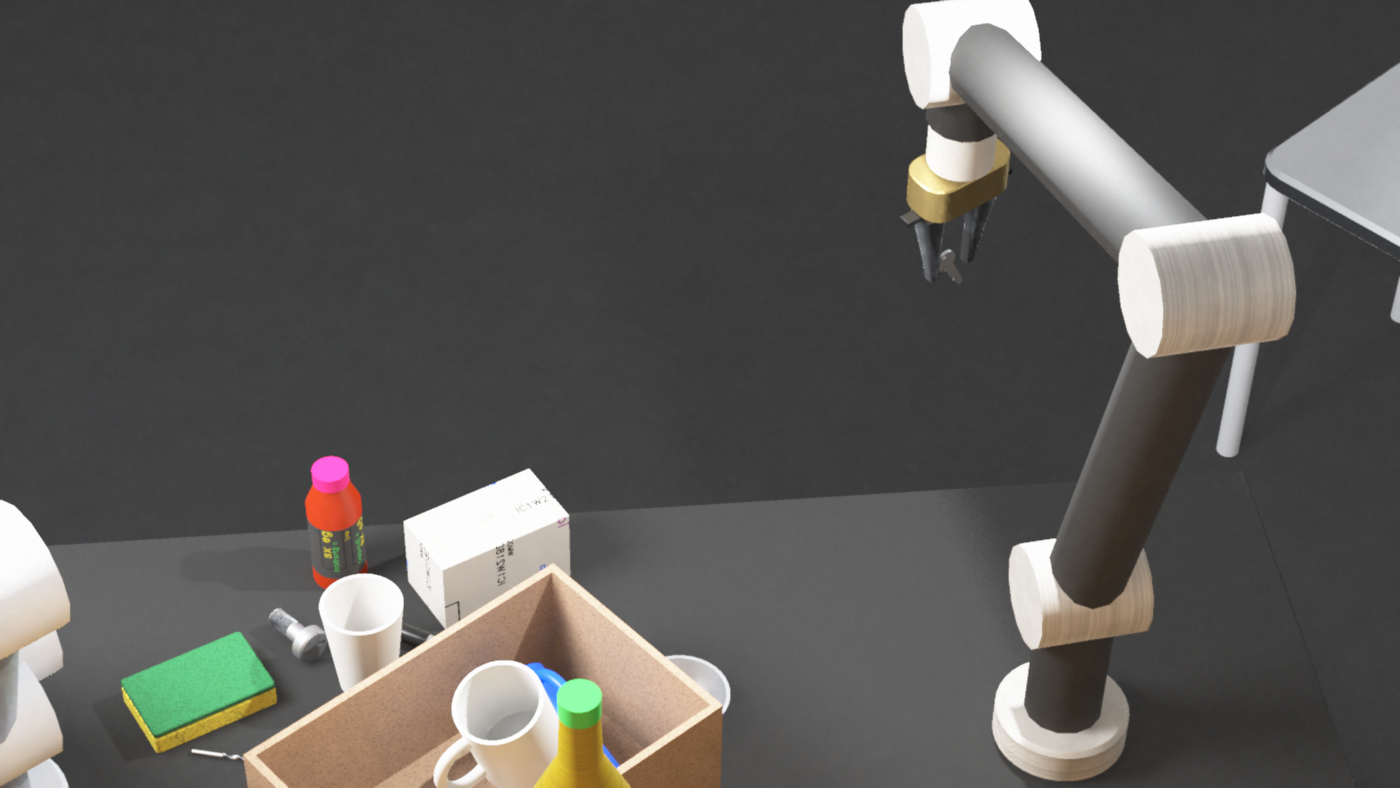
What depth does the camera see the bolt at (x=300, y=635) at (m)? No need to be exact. approx. 2.3 meters
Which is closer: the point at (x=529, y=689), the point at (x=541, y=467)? the point at (x=529, y=689)
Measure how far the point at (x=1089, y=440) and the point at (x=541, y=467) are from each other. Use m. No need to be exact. approx. 0.7 meters
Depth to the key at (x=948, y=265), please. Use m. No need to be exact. approx. 2.4 meters
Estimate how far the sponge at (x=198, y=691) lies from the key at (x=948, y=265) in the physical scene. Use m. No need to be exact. approx. 0.7 meters
